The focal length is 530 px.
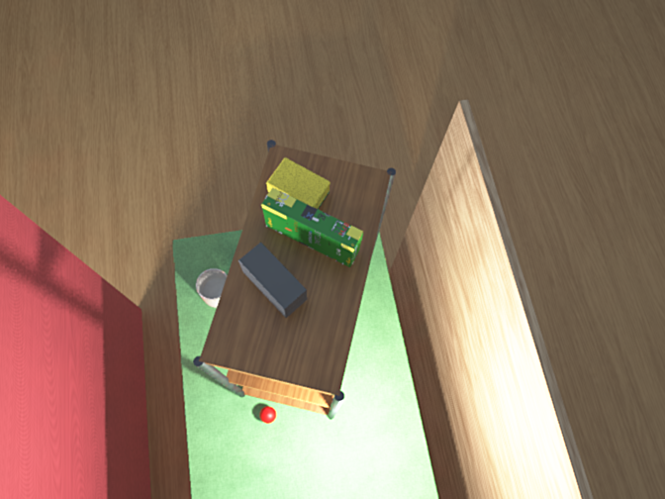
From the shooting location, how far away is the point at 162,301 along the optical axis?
214.2 centimetres

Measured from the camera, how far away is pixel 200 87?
8.249ft

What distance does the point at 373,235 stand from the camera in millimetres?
966

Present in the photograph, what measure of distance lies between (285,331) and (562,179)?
193.6cm

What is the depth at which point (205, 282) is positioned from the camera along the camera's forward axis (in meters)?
1.48

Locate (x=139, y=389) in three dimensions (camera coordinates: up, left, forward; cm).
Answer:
(-50.9, 70.3, 194.0)

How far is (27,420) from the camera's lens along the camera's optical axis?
115.3 centimetres

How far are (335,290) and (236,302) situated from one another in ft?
0.57

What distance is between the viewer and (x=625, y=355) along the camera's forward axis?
6.935 feet

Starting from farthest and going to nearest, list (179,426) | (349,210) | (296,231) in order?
(179,426), (349,210), (296,231)

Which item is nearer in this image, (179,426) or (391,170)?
(391,170)

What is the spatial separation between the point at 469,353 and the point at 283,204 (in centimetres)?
71.4

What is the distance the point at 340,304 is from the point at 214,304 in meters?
0.62

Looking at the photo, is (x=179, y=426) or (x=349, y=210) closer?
(x=349, y=210)

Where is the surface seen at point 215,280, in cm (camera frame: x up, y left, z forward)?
(-8.8, 32.9, 149.4)

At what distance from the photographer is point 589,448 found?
6.510 ft

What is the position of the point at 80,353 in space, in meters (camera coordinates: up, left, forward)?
(-0.288, 0.696, 1.480)

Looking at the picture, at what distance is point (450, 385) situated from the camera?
5.108ft

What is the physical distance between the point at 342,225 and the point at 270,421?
27.04 inches

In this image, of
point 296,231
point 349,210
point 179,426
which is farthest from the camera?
point 179,426

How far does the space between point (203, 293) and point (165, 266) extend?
2.584 feet

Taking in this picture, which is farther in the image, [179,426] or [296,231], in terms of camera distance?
[179,426]

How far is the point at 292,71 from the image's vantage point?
100.93 inches
